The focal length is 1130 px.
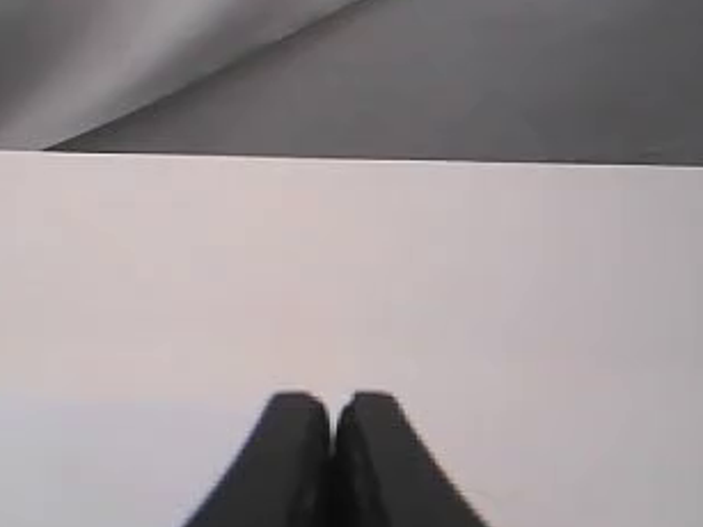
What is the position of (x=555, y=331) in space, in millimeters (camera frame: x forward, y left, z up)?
(525, -94, -31)

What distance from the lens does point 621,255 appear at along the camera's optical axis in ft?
1.896

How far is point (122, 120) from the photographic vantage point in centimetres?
106.5

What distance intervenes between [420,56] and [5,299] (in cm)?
47.2

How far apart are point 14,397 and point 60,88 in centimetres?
60.9

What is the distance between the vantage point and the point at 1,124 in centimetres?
110.8

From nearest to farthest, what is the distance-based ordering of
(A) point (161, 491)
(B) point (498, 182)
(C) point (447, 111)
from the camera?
(A) point (161, 491)
(B) point (498, 182)
(C) point (447, 111)

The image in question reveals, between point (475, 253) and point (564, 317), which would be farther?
point (475, 253)

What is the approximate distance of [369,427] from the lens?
10.9cm

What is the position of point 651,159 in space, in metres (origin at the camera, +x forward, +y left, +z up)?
(0.953, -0.251, 0.088)

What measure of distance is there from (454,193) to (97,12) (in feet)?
1.614

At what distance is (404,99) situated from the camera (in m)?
0.985

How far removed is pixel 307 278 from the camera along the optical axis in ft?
1.952

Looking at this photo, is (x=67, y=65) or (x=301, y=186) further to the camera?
(x=67, y=65)

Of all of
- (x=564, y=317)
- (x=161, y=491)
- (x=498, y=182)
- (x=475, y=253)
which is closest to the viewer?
(x=161, y=491)

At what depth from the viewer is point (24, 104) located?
1089mm

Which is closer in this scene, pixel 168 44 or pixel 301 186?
pixel 301 186

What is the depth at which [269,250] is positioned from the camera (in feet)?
2.064

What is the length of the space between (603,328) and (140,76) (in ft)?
2.085

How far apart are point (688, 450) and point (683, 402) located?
3.1 cm

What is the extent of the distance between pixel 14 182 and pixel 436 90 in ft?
1.255

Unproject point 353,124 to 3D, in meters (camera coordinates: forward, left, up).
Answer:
(1.011, -0.002, 0.125)

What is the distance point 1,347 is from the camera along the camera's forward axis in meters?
0.564
